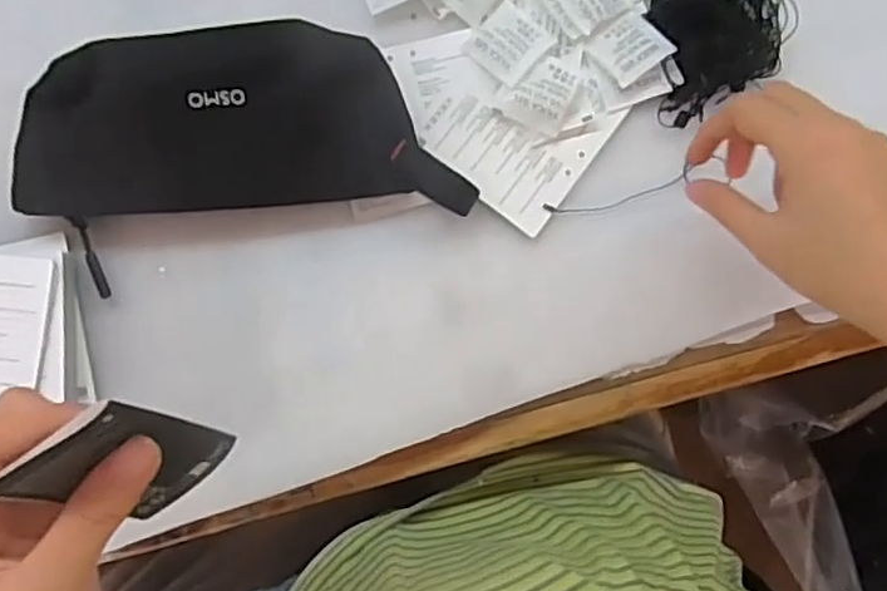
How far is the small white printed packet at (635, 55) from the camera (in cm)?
43.5
